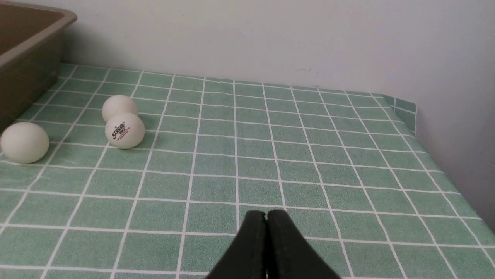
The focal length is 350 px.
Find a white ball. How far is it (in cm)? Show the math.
Location: (24, 142)
Edges: (24, 122), (24, 163)
Apparent span = 163 - 122 = 41 px
Real span ≈ 3.9 cm
Depth = focal length * real span / apparent span = 350 * 3.9 / 41 = 33.3 cm
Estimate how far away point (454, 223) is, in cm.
35.9
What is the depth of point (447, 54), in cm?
56.3
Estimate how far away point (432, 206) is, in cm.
37.7
